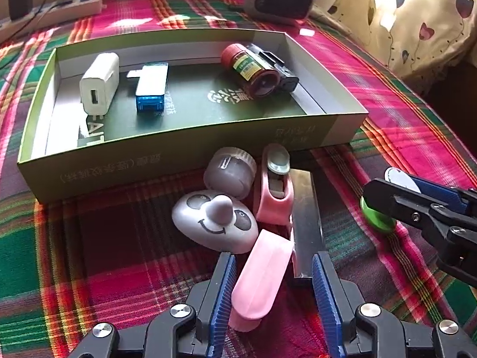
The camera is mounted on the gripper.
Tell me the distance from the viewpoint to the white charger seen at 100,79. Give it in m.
0.142 m
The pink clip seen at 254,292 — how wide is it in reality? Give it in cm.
1.8 cm
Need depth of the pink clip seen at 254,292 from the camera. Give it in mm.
106 mm
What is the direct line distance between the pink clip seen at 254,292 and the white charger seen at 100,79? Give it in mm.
164 mm
